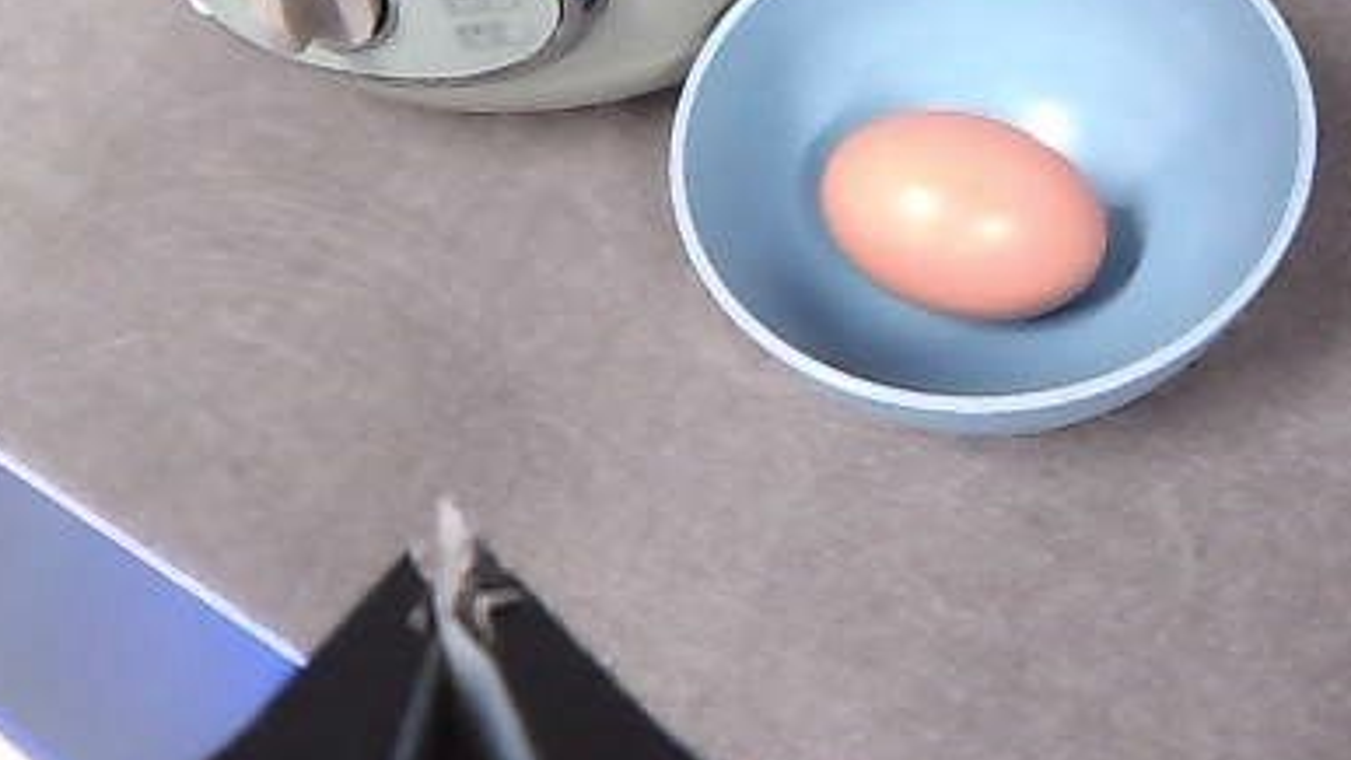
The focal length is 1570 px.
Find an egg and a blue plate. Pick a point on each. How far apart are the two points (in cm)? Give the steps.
Egg: at (957, 208), depth ~ 32.8 cm
Blue plate: at (1072, 15), depth ~ 34.4 cm
Difference across the image ~ 5.2 cm
Depth difference = 34.4 - 32.8 = 1.6 cm
Total distance = sqrt(difference across the image**2 + depth difference**2) = sqrt(5.2**2 + 1.6**2) = 5.4 cm
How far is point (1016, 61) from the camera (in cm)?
35.6
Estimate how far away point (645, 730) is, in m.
0.098
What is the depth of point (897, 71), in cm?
36.2
